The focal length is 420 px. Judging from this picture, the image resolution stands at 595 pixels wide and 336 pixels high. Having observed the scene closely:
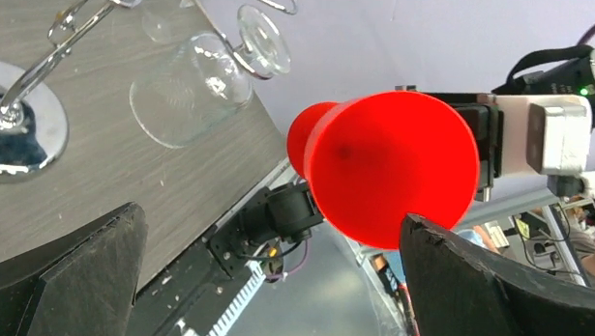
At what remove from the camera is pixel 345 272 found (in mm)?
910

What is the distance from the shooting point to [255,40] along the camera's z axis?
0.28 metres

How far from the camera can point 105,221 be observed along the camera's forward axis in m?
0.12

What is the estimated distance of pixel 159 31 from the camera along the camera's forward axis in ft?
2.37

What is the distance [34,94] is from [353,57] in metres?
0.56

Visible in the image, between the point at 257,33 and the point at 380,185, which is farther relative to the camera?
the point at 257,33

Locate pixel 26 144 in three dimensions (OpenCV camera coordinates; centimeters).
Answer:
(-30.3, -2.7, 45.2)

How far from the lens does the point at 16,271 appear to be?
81mm

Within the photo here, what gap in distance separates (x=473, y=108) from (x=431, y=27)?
20.83 inches

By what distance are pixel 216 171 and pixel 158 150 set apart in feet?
0.38

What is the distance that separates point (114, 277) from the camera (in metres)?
0.11

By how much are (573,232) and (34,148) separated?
3.452ft

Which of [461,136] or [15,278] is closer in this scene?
[15,278]

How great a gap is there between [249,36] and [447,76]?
0.60 m

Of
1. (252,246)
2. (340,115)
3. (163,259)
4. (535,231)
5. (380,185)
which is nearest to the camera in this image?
(340,115)

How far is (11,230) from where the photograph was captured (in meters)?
0.43

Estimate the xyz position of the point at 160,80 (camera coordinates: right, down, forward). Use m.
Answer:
(-0.102, -0.065, 0.306)

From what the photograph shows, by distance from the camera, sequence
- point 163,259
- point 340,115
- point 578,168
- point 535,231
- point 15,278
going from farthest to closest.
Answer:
point 535,231 > point 163,259 > point 578,168 > point 340,115 > point 15,278

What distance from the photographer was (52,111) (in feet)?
1.61

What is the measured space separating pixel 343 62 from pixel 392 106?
0.66 m

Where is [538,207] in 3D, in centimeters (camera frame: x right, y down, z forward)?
(45.8, 7.4, 80.9)

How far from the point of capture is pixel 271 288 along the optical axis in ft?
2.33
